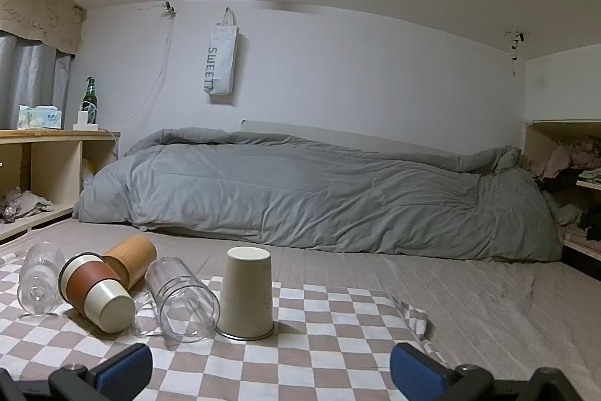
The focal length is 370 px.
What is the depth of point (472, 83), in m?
1.42
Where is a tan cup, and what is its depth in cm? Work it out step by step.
Position in the image: (245, 298)
Endpoints: (246, 246), (246, 339)
Span in the image = 339 - 246 = 93 px
Real span ≈ 11.8 cm
Distance from the camera = focal length * real span / span in the image = 370 * 11.8 / 93 = 46.9 cm
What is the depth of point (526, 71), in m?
1.38
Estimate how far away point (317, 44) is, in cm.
140.0
